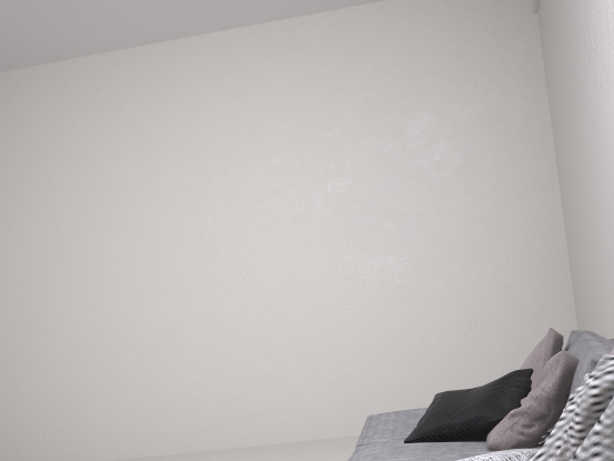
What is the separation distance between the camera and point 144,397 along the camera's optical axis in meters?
7.68

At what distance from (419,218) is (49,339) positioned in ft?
10.2

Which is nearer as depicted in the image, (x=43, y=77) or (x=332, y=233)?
(x=332, y=233)

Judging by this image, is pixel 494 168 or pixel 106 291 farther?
pixel 106 291

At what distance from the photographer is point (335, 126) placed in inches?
296

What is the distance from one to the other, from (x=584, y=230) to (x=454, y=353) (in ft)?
5.92

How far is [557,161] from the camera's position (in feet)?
23.2

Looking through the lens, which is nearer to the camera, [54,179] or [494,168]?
[494,168]

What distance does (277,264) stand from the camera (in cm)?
754

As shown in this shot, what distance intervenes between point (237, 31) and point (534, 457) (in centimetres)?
649

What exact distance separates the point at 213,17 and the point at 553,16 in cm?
254

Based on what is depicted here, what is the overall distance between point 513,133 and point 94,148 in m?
3.25

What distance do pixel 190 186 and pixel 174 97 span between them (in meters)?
0.71

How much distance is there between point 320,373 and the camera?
7432 mm

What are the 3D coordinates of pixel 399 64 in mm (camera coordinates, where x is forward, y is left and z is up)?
(7463, -686, 1228)

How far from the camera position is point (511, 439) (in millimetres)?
3071

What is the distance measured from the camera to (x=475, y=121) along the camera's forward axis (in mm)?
7333

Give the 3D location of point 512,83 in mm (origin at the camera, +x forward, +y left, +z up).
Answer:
(7303, -1499, 1065)

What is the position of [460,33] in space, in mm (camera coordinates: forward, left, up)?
(7394, -1128, 1442)

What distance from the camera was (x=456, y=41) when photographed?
740 cm

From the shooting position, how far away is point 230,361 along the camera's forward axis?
7.57 m
